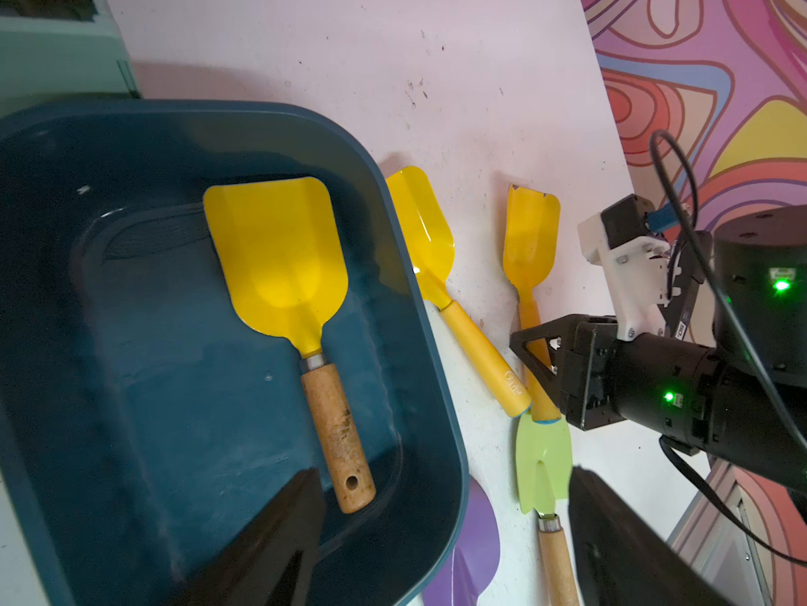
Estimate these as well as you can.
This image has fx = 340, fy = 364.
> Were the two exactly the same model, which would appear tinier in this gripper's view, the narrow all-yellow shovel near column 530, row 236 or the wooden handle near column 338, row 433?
the narrow all-yellow shovel
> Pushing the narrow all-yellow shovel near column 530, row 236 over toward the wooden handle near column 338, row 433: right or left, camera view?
left
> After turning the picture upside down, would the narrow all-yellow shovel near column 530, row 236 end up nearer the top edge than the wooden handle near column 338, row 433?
no
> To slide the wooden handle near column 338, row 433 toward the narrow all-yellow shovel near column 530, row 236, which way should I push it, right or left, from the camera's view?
right
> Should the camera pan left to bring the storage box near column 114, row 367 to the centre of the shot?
yes
